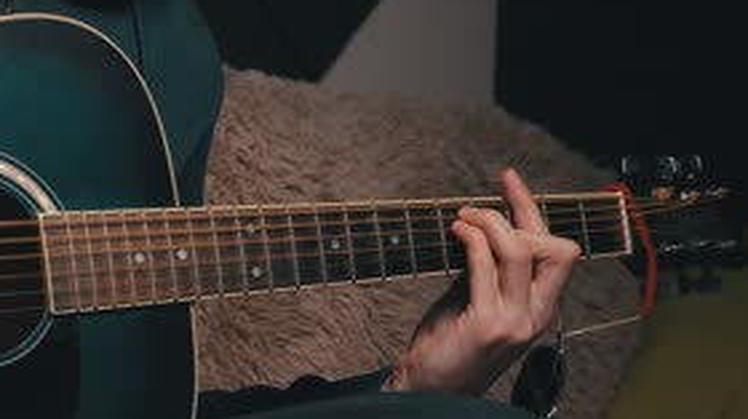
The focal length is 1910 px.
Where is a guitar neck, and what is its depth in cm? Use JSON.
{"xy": [281, 246], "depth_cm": 127.4}
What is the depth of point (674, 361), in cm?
172.8
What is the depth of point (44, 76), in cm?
118.7
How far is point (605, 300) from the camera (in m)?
1.734
